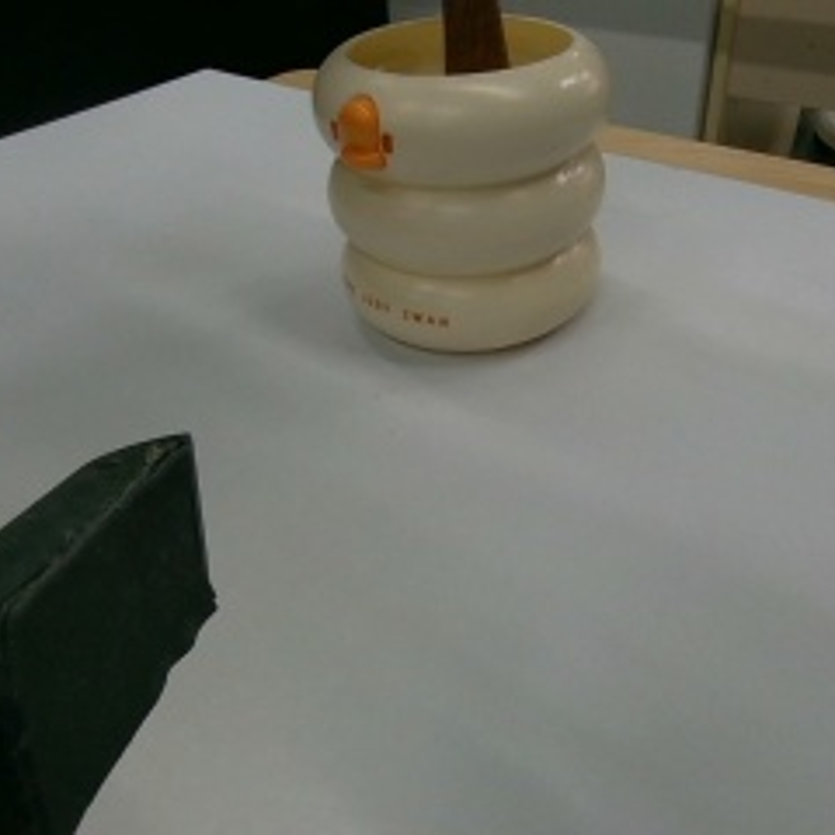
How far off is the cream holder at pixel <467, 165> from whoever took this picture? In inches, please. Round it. Approx. 9 inches
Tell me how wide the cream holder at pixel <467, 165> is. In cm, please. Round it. Approx. 10 centimetres
